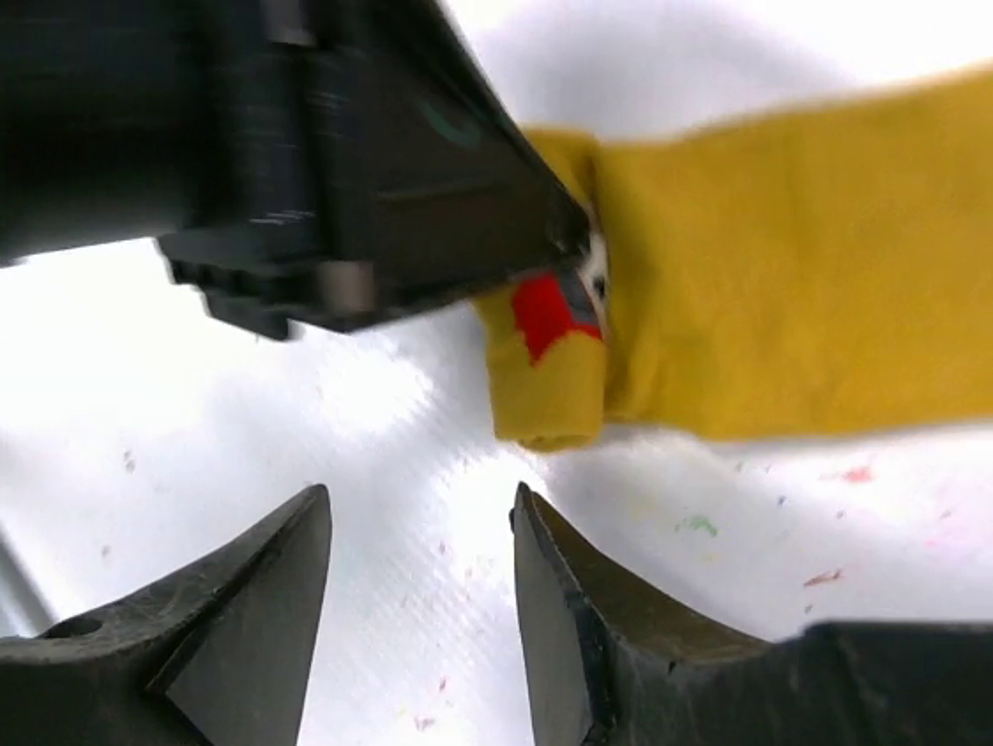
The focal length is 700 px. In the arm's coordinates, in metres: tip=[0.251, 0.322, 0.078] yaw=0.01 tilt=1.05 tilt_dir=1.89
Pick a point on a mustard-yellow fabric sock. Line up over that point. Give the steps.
Mustard-yellow fabric sock: at (804, 255)
Going straight down, the gripper lands at: (532, 502)
Offset right in the picture ~ 0.076 m
Offset up in the picture ~ 0.062 m
Picture right, in the arm's axes = (cos(yaw), sin(yaw)) = (cos(0.01), sin(0.01)) = (1.000, 0.010)
Picture up, in the arm's axes = (-sin(yaw), cos(yaw)) = (-0.010, 1.000)
Move = offset right * picture right + offset up * picture up = 0.076 * (1.000, 0.010) + 0.062 * (-0.010, 1.000) = (0.075, 0.063) m
Goal = tip + move = (0.251, 0.322) + (0.075, 0.063) = (0.326, 0.385) m
Length of the move = sqrt(0.075**2 + 0.063**2) = 0.098 m
Lined up already (within 0.02 m)? 0.098 >= 0.02, so no
